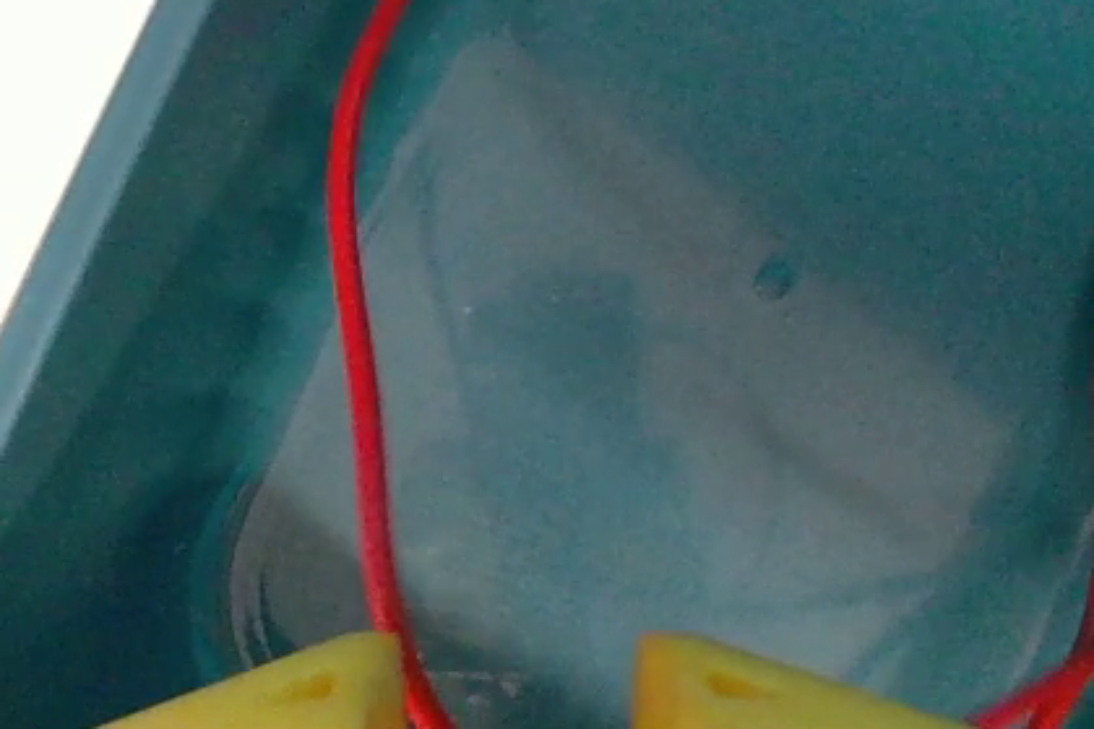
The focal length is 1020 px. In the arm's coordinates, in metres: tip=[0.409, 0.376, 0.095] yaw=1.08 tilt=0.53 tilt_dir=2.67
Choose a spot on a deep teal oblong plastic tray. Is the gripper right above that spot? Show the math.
Deep teal oblong plastic tray: pixel (764, 113)
Spot straight below the gripper: (522, 553)
Offset right in the picture ≈ 0.041 m
Offset up in the picture ≈ 0.072 m
Picture right, in the arm's axes = (cos(yaw), sin(yaw)) = (cos(1.08), sin(1.08)) = (0.471, 0.882)
Picture up, in the arm's axes = (-sin(yaw), cos(yaw)) = (-0.882, 0.471)
Move = offset right × picture right + offset up × picture up = 0.041 × (0.471, 0.882) + 0.072 × (-0.882, 0.471) = (-0.044, 0.070) m
Target = tip + move = (0.409, 0.376) + (-0.044, 0.070) = (0.365, 0.446) m
Distance to move = √((-0.044)² + 0.070²) = 0.083 m
Lined up (within 0.02 m)? 0.083 ≥ 0.02, so no
